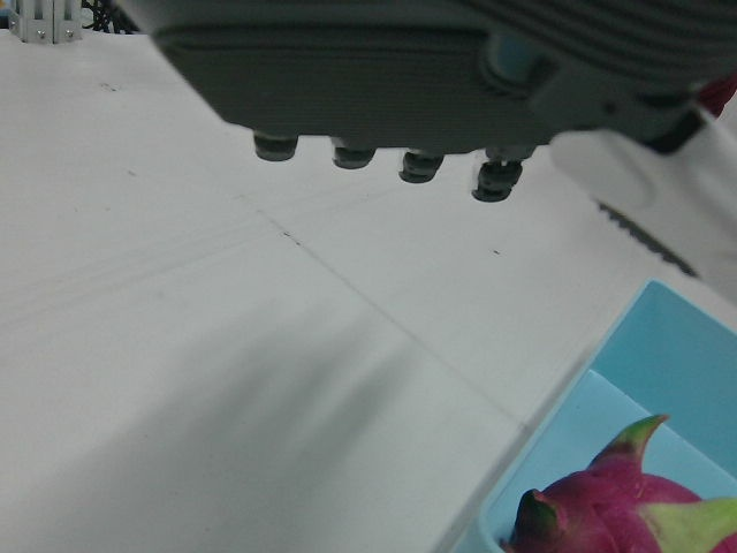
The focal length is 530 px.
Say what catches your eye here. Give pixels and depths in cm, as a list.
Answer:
- fruit (610, 507): 25.3 cm

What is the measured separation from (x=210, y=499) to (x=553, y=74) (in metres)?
0.27

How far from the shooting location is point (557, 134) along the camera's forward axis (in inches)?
3.68

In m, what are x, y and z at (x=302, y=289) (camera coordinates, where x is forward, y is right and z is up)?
(0.429, -0.055, -0.013)

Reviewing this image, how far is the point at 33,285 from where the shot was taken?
1.111 feet

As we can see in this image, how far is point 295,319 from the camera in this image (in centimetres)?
40.0

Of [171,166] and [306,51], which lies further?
[171,166]

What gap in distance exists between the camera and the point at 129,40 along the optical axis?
67.0cm

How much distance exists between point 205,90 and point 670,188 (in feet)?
0.27

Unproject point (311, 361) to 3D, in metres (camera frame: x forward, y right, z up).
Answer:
(0.375, -0.041, -0.061)

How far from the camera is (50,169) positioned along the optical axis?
1.403 feet

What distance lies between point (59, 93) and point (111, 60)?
0.380ft

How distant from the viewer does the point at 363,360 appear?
0.39 metres

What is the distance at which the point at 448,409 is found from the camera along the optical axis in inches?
15.22

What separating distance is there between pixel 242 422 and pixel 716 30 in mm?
302

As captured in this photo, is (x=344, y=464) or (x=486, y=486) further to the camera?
(x=486, y=486)

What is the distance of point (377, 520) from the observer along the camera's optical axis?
30.2 centimetres

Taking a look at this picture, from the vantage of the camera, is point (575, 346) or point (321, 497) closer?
point (321, 497)
